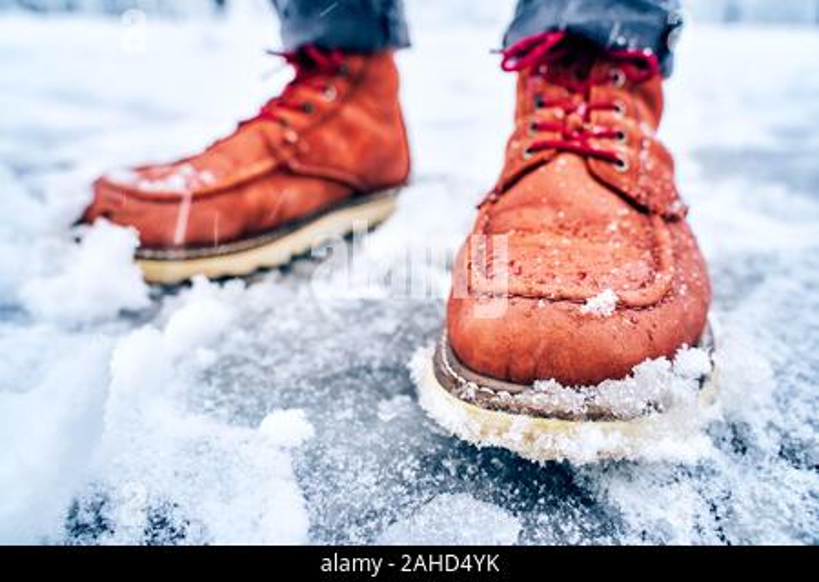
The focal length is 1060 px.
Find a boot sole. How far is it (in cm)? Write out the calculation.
Location: (543, 422)
Edge pixels: (419, 401), (710, 404)
Span in the image = √((710 − 419)² + (404 − 401)²) = 291 px
True span ≈ 11.6 cm
Distance from the camera = focal length × true span / span in the image = 1060 × 11.6 / 291 = 42.3 cm
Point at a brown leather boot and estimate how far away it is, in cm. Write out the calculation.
Location: (574, 237)
Edge pixels: (541, 415), (610, 55)
Span in the image = √((610 − 541)² + (415 − 55)²) = 367 px
True span ≈ 16.5 cm
Distance from the camera = focal length × true span / span in the image = 1060 × 16.5 / 367 = 47.7 cm
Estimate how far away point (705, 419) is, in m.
0.443
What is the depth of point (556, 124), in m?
0.520
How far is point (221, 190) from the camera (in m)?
0.607
